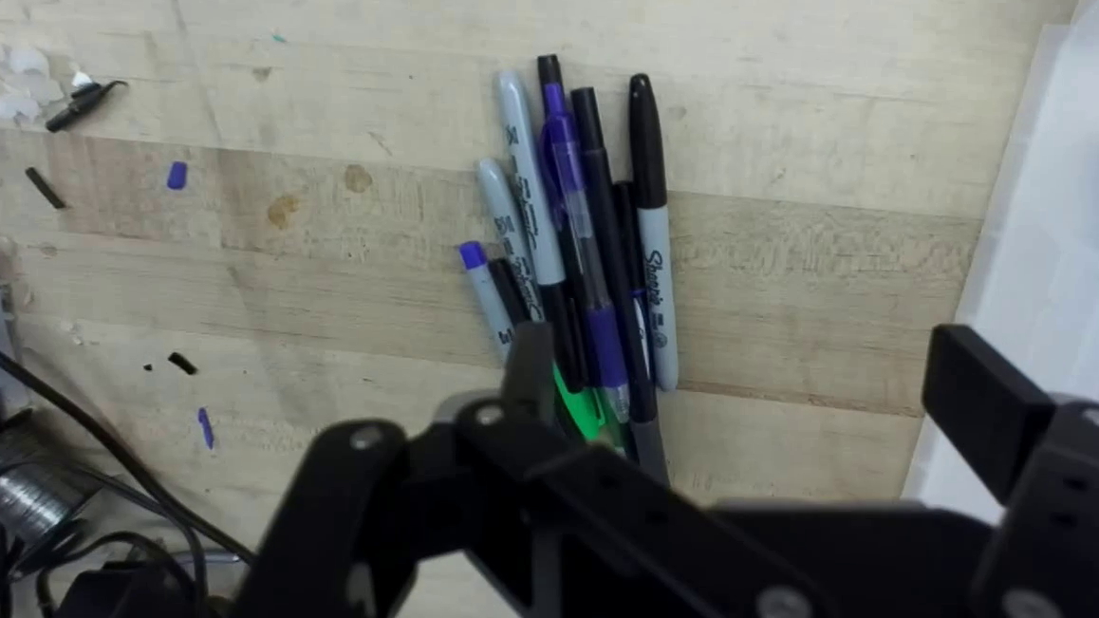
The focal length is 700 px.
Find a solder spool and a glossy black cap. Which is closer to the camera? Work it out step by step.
Solder spool: pixel (44, 493), depth ~ 34.4 cm
Glossy black cap: pixel (642, 106), depth ~ 26.1 cm
Compare the depths: 26.1 < 34.4
Answer: glossy black cap
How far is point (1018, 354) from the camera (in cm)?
28.9
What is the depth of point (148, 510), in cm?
37.8
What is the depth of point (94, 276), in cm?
33.2
